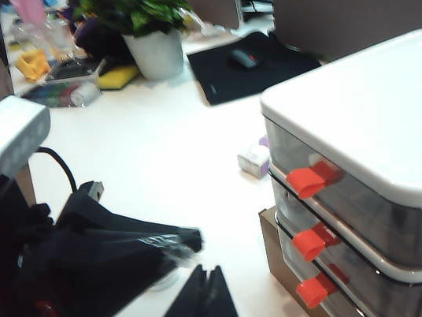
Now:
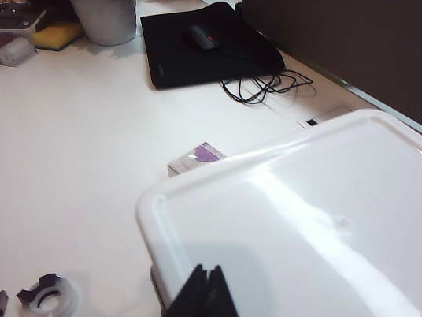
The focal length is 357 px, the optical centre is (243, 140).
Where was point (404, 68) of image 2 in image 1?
out of view
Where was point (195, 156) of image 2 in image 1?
[261, 145]
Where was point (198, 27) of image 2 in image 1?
[239, 51]
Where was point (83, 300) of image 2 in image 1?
[185, 266]
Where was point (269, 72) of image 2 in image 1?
hidden
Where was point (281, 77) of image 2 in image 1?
hidden
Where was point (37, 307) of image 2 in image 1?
hidden
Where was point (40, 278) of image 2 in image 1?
hidden
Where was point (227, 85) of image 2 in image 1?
hidden
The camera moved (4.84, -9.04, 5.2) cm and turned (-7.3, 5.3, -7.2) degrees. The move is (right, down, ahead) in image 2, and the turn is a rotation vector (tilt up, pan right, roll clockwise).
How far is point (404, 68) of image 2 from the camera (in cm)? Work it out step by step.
Match in image 1: out of view, so can't triangulate
Depth ≈ 57.1 cm
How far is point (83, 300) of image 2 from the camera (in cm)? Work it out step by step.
Match in image 1: (185, 266)
Lens distortion: small
Without the rotation = (185, 266) rotated by (7.3, -5.3, 7.2) degrees = (141, 209)
Disparity in y = 209 - 300 = -91 px
Pixels from centre = 209 - 140 = 69 px
Depth = (focal length * move down - pixels from centre * move ahead) / disparity = (357 * (-9.04) - 69 * 5.2) / (-91) = (-3227.28 - 358.8) / (-91) = -3586.08 / (-91) = 39.4 cm
